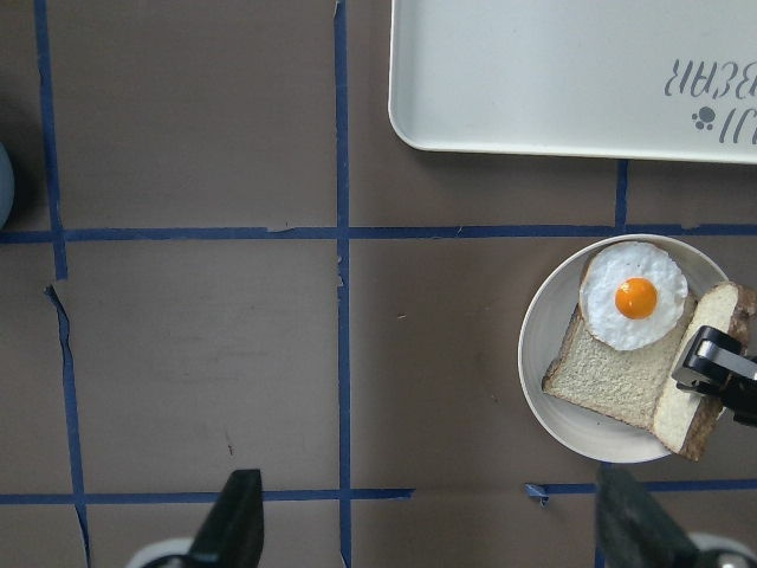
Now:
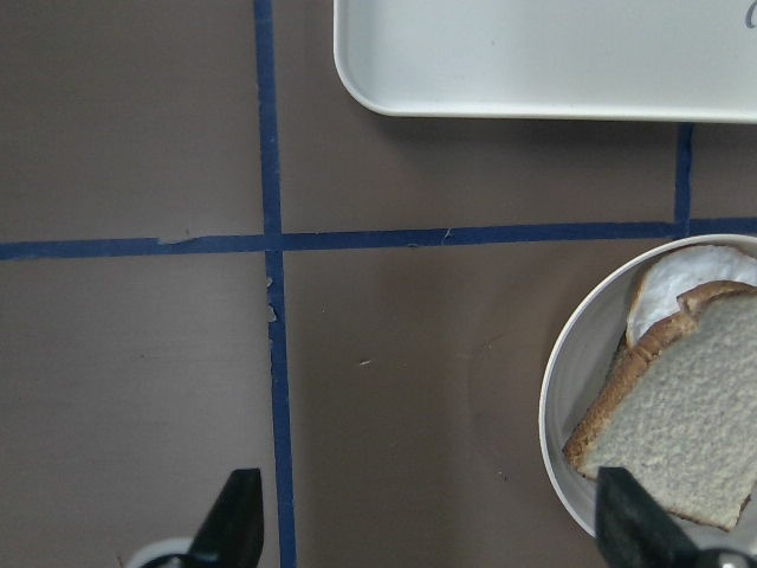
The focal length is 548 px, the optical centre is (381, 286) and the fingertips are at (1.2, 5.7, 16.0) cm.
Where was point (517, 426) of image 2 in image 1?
[504, 363]
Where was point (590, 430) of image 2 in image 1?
[555, 365]
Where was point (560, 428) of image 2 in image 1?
[533, 364]
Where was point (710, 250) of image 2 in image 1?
[635, 244]
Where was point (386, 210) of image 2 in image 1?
[418, 213]
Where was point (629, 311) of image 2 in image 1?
[581, 284]
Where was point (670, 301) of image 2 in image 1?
[607, 278]
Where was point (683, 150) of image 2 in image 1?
[621, 177]
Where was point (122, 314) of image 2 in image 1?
[240, 278]
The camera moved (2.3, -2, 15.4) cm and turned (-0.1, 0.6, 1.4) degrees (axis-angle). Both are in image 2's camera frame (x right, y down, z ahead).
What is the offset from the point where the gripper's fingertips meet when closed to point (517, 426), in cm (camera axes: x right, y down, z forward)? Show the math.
Match in image 1: (504, 363)
Lens distortion: small
With the camera's turn undone = (504, 363) rotated by (0.1, -0.6, -1.4) degrees = (500, 359)
Shift in y = 359 − 426 = -67 px
Pixels from centre = 359 − 286 = 73 px
Depth = (focal length × move down − pixels from centre × move ahead) / shift = (548 × (-2) − 73 × 15.4) / (-67) = (-1096 − 1124.2) / (-67) = -2220.2 / (-67) = 33.1 cm
Right of the camera = (x − centre x) × depth / focal length = (517 − 381) × 33.1 / 548 = 8.2 cm
Down from the camera = (y − centre y) × depth / focal length = (426 − 286) × 33.1 / 548 = 8.5 cm
Offset = (right, down, depth) − fingertips = (8.2, 8.5, 33.1) − (1.2, 5.7, 16.0) = (7.0, 2.8, 17.1) cm
Would the fingertips close on that exact spot? no
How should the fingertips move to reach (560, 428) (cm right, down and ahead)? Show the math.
Match in image 1: (533, 364)
Lens distortion: small
With the camera's turn undone = (533, 364) rotated by (0.1, -0.6, -1.4) degrees = (529, 359)
Shift in y = 359 − 428 = -69 px
Pixels from centre = 359 − 286 = 73 px
Depth = (focal length × move down − pixels from centre × move ahead) / shift = (548 × (-2) − 73 × 15.4) / (-69) = (-1096 − 1124.2) / (-69) = -2220.2 / (-69) = 32.2 cm
Right of the camera = (x − centre x) × depth / focal length = (560 − 381) × 32.2 / 548 = 10.5 cm
Down from the camera = (y − centre y) × depth / focal length = (428 − 286) × 32.2 / 548 = 8.3 cm
Offset = (right, down, depth) − fingertips = (10.5, 8.3, 32.2) − (1.2, 5.7, 16.0) = (9.3, 2.6, 16.2) cm
Would the fingertips close on that exact spot? no
